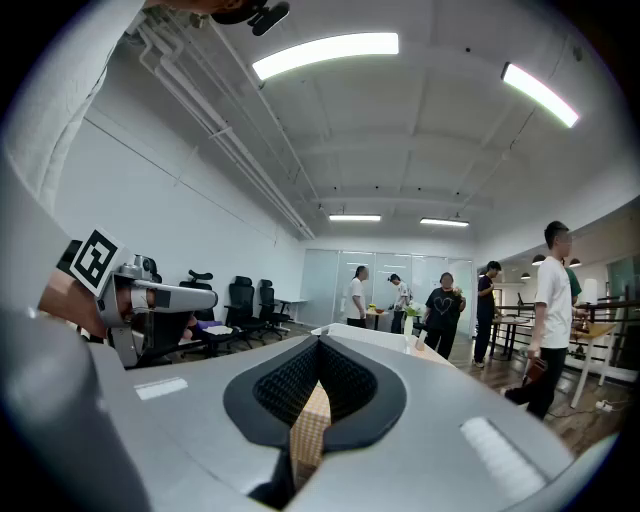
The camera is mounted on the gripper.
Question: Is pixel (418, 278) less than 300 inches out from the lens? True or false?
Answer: true

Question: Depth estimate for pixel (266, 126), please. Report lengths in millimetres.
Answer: 2037 millimetres

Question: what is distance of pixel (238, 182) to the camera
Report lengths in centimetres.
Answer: 240.3 centimetres

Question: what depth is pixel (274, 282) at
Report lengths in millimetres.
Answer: 3447 millimetres

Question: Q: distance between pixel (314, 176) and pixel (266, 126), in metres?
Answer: 1.514 metres

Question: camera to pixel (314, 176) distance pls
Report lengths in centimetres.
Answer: 327.9 centimetres

